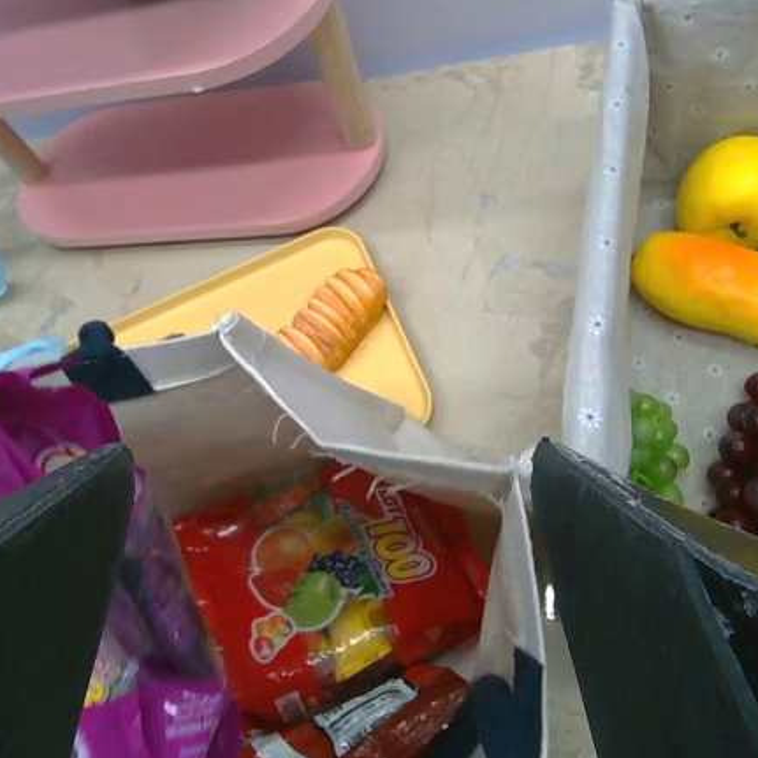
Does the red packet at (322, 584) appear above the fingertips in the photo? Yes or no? no
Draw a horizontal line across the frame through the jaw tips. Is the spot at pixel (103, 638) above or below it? below
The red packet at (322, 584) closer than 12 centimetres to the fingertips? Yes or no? no
